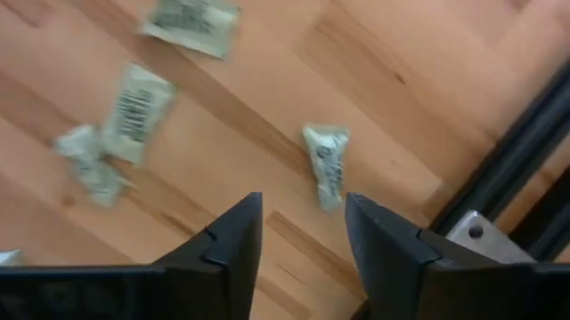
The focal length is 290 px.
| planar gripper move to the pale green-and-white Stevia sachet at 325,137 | right by 17mm, up by 3mm |
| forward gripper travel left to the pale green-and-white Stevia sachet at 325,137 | 85mm |
